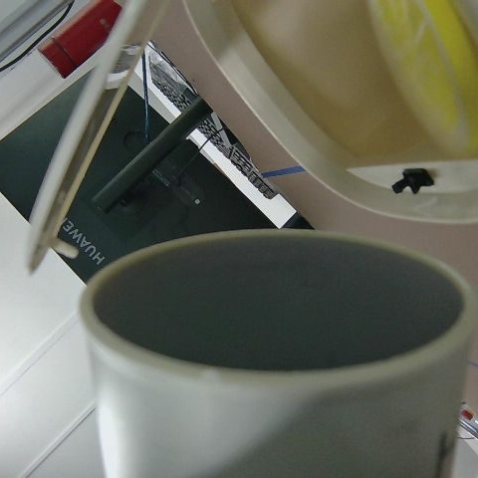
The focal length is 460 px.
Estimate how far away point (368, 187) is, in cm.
19.6
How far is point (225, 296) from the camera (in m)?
0.140
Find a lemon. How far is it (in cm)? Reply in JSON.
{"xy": [425, 45], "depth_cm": 14.8}
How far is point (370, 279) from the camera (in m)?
0.136
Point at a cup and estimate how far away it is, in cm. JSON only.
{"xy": [282, 354], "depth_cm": 14.4}
